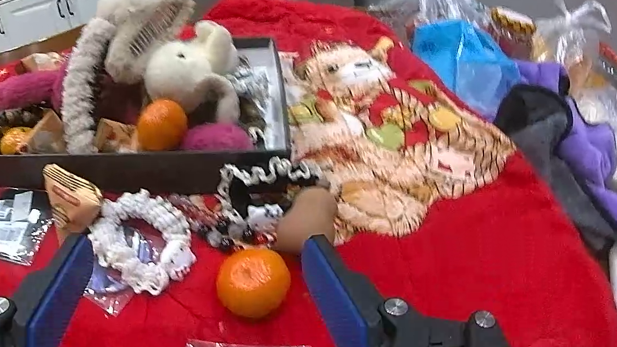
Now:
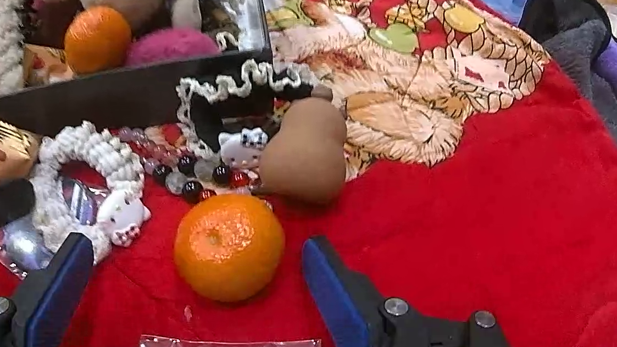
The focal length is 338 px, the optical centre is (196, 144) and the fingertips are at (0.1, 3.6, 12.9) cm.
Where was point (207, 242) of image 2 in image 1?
[242, 275]
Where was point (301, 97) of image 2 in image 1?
[308, 185]
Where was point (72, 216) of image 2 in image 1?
[136, 257]
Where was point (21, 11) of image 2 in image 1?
[93, 85]
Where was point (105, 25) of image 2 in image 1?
[170, 116]
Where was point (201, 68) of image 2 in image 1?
[240, 158]
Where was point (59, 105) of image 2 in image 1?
[124, 170]
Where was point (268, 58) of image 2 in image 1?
[288, 155]
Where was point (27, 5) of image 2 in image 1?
[97, 80]
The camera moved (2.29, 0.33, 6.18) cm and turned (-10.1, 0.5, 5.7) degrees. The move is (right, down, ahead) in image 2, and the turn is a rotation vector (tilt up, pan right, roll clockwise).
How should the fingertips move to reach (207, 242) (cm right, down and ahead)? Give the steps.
Same point in image 1: (242, 275)
Lens distortion: too large to triangulate
Estimated depth ≈ 10.4 cm
Right of the camera = (x - centre x) * depth / focal length = (207 - 196) * 10.4 / 338 = 0.3 cm
Down from the camera = (y - centre y) * depth / focal length = (242 - 144) * 10.4 / 338 = 3.0 cm
From the fingertips = (right, down, depth) - fingertips = (0.3, 3.0, 10.4) - (0.1, 3.6, 12.9) = (0.2, -0.6, -2.5) cm
Is that point where the fingertips would close? maybe
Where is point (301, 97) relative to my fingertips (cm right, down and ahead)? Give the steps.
Same point in image 1: (308, 185)
Lens distortion: too large to triangulate
Estimated depth ≈ 14.7 cm
Right of the camera ≈ 4.8 cm
Down from the camera ≈ -2.1 cm
From the fingertips = (right, down, depth) - fingertips = (4.8, -2.1, 14.7) - (0.1, 3.6, 12.9) = (4.7, -5.7, 1.8) cm
Is that point where the fingertips would close? no
